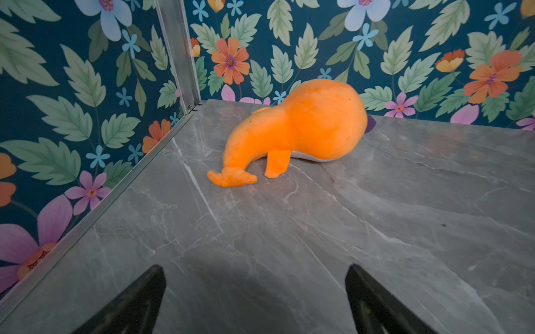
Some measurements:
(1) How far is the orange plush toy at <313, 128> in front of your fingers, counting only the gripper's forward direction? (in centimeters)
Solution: 16.5
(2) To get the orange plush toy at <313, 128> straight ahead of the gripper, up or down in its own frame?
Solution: up
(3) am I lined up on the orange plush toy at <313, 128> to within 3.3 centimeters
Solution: No
